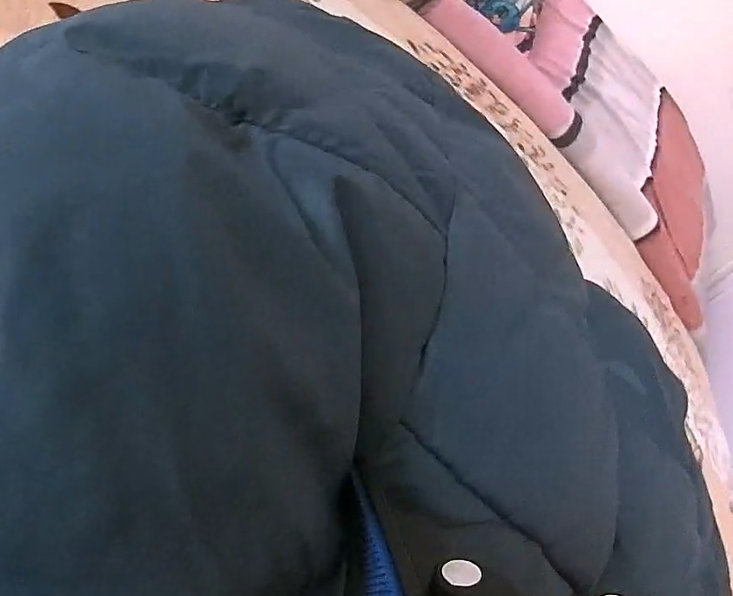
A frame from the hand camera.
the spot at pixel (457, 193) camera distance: 185 mm
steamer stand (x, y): No steamer stand in view
